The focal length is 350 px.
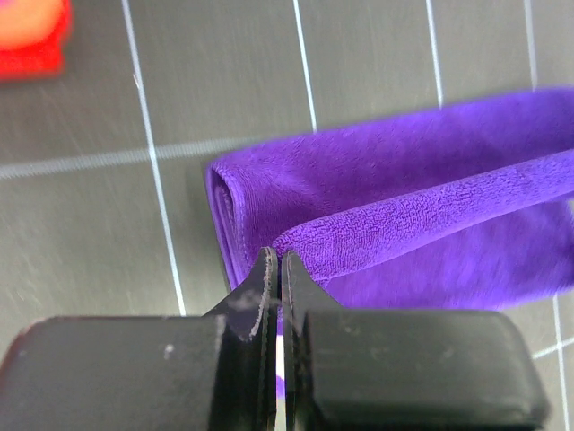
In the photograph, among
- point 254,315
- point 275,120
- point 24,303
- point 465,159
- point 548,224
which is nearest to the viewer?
point 254,315

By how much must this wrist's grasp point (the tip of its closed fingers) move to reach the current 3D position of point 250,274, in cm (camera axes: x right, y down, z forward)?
(-0.9, 0.1, -3.2)

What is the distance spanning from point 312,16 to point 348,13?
0.03 m

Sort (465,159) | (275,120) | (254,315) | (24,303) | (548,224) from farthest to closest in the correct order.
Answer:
1. (548,224)
2. (465,159)
3. (275,120)
4. (24,303)
5. (254,315)

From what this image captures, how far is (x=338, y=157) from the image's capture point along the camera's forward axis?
0.23m

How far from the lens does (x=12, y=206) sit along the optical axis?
7.16 inches

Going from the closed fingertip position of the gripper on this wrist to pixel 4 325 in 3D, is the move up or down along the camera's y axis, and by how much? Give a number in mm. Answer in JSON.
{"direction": "down", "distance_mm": 38}

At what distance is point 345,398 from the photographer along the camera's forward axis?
0.03 meters

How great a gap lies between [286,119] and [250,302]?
0.16 m

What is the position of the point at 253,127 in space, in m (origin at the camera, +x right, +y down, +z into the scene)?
(-0.022, -0.057, 0.223)

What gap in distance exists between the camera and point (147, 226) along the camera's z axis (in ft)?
0.67

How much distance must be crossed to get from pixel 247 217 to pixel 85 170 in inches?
3.67

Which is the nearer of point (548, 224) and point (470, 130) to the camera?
point (470, 130)

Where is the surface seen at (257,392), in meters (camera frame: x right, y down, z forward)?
(-0.005, 0.030, 0.060)

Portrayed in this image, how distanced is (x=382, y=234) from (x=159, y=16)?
17.7 centimetres

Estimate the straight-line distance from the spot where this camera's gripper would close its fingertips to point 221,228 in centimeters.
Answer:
7.4

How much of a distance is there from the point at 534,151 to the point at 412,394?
1.026 ft

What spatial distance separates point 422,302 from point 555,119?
0.18 m

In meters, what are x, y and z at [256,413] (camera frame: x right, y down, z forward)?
(-0.006, 0.037, 0.066)

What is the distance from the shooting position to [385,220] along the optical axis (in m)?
0.17

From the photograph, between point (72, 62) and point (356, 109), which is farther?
point (356, 109)

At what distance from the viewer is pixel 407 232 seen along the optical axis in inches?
6.93

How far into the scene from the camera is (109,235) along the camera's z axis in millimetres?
197

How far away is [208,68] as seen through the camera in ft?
0.70

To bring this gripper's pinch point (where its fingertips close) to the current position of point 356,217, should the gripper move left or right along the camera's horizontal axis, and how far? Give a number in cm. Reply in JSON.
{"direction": "right", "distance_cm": 3.7}

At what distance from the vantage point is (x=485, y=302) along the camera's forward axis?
0.900ft
